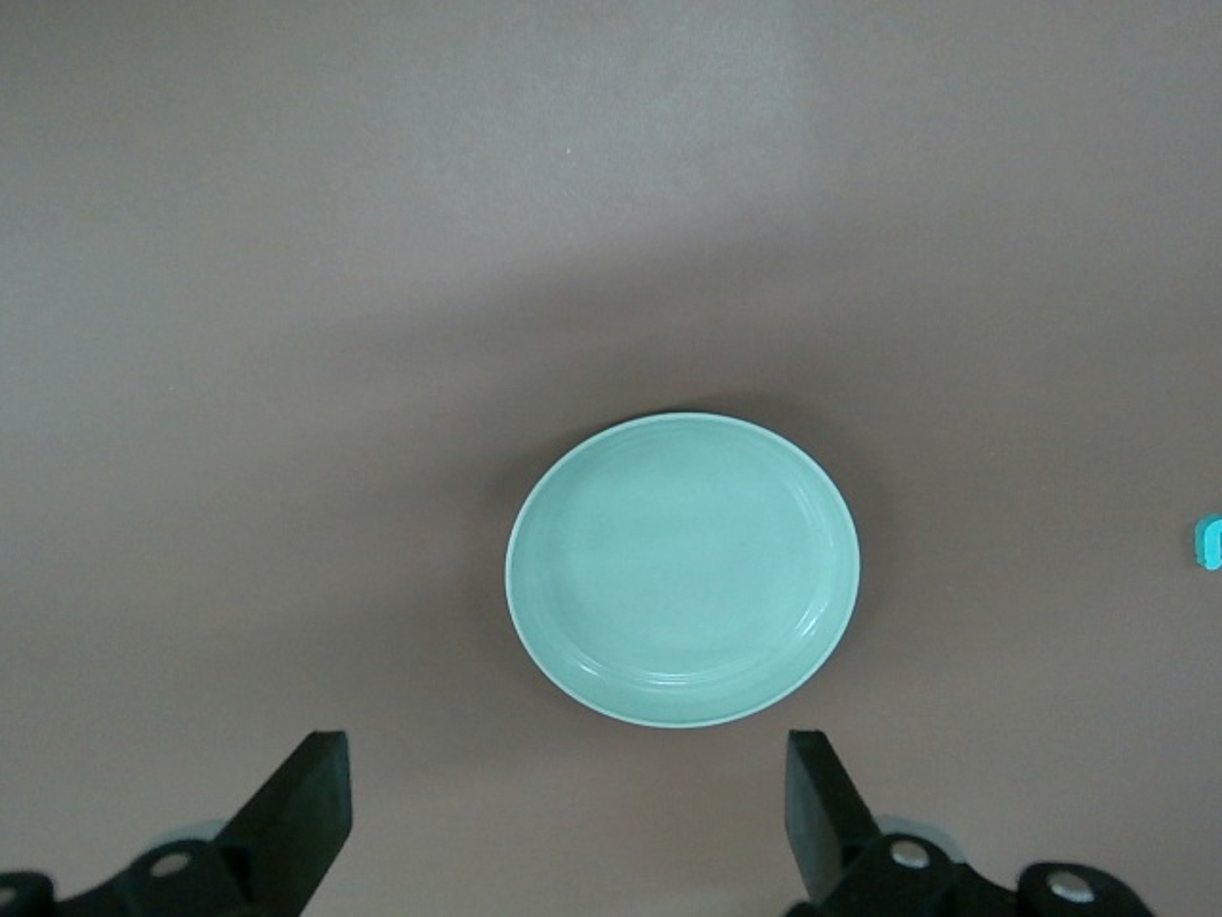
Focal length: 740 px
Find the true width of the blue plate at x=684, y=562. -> 195 mm
